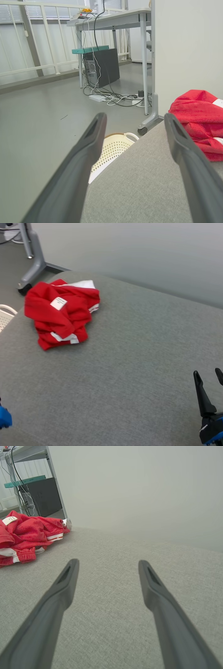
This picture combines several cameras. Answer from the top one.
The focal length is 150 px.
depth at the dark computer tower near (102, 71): 194 cm
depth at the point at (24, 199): 79 cm
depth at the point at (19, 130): 140 cm
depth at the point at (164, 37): 79 cm
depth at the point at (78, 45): 186 cm
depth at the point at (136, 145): 38 cm
